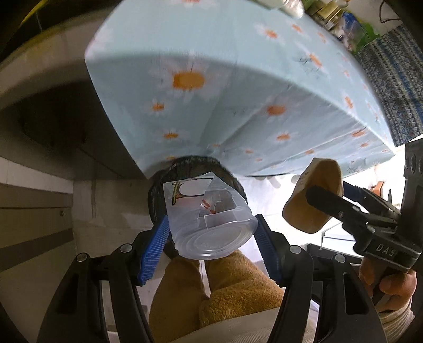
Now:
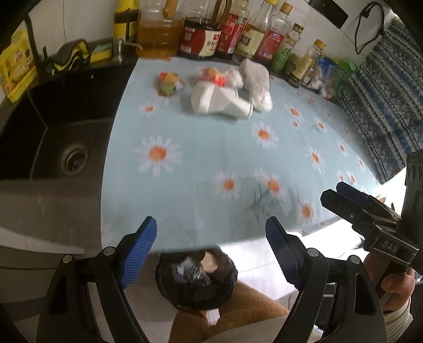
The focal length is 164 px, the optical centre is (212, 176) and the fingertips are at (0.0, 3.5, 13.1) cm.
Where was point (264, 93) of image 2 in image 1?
[297, 2]
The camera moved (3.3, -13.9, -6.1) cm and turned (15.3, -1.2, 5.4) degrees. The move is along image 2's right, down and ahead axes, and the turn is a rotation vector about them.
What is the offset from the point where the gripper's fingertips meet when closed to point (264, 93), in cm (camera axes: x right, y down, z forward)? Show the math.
In image 1: (297, 2)
Lens distortion: too large to triangulate
Depth: about 27.3 cm
Right of the camera: about 9.9 cm
Down from the camera: about -16.0 cm
From the fingertips = (right, down, depth) - fingertips = (9.9, -16.0, 27.3) - (0.0, 3.5, 13.1) = (9.9, -19.5, 14.2) cm
If I closed now, would that point be between the fingertips? no
